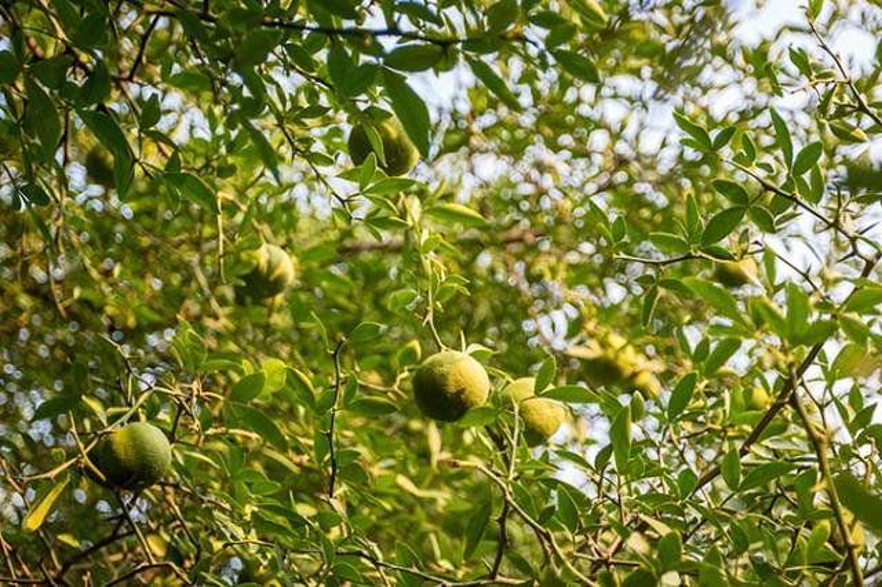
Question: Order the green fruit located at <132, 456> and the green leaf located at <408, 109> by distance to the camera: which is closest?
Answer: green leaf

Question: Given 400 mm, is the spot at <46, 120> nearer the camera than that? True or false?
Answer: false

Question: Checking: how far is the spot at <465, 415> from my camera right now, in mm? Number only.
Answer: 847

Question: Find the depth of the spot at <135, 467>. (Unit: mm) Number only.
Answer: 832

